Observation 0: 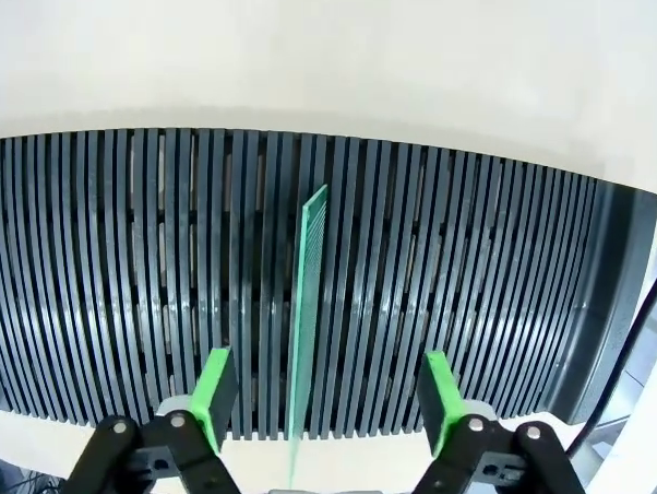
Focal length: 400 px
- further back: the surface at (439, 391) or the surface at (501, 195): The surface at (501, 195).
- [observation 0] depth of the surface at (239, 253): 0.19 m.
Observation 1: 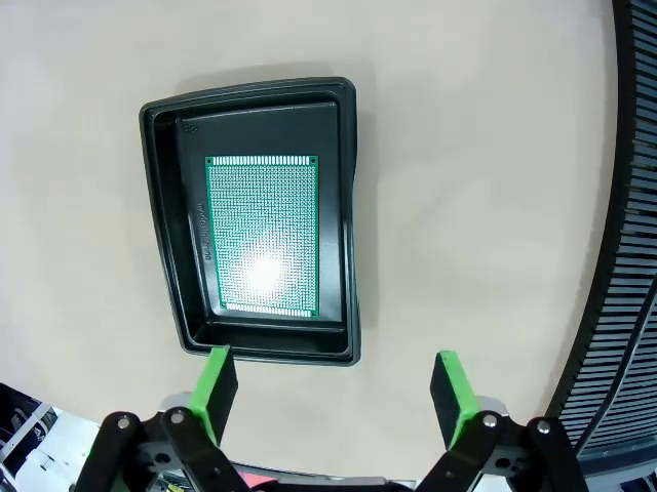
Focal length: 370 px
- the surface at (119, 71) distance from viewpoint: 0.22 m.
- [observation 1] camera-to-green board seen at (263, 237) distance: 0.26 m.
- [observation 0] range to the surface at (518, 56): 0.20 m.
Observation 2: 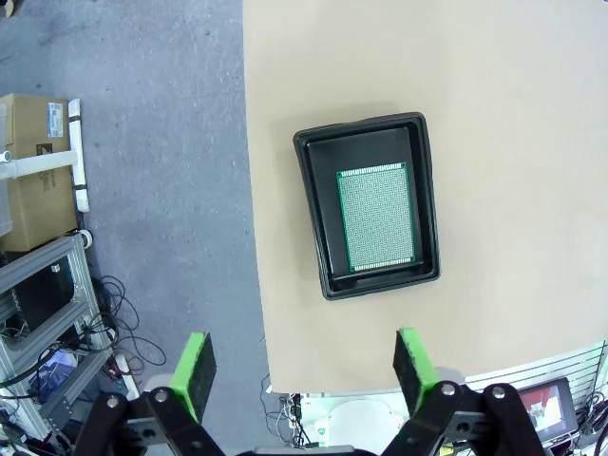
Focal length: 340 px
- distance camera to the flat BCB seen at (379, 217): 0.39 m.
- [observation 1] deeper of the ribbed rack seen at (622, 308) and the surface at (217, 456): The ribbed rack seen at (622, 308).
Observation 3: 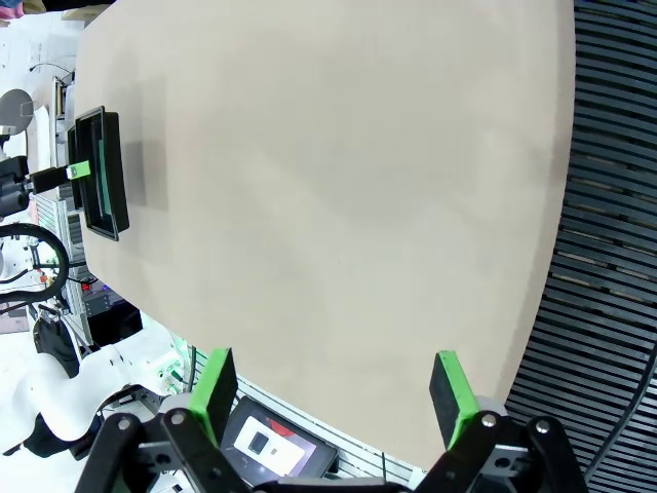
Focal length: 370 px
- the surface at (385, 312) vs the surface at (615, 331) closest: The surface at (615, 331).
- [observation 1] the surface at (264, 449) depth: 0.35 m.
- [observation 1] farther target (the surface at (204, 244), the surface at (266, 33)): The surface at (204, 244).
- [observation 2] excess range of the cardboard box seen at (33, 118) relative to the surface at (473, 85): 0.63 m.
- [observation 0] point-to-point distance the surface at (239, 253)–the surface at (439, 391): 0.12 m.
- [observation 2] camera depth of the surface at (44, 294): 1.13 m.
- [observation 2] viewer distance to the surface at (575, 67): 0.32 m.
